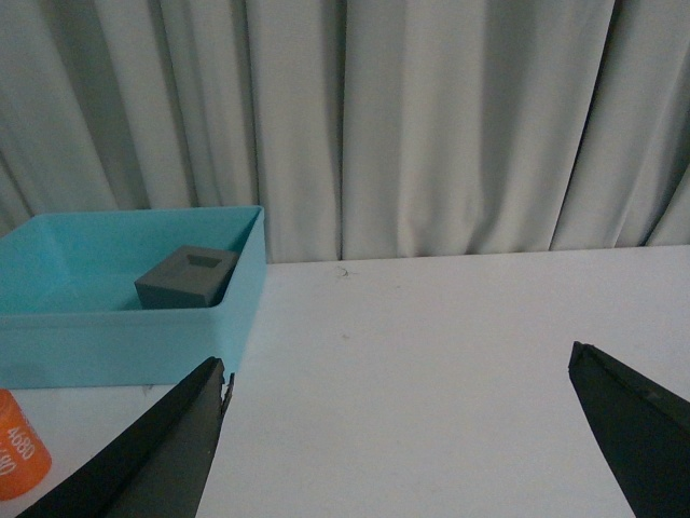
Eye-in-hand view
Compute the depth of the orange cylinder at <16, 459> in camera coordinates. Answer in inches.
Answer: 13.2 inches.
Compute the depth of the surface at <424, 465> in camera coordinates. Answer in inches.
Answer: 14.2 inches.
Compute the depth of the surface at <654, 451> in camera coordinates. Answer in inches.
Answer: 3.0 inches.
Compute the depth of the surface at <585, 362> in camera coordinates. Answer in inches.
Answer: 3.7 inches.
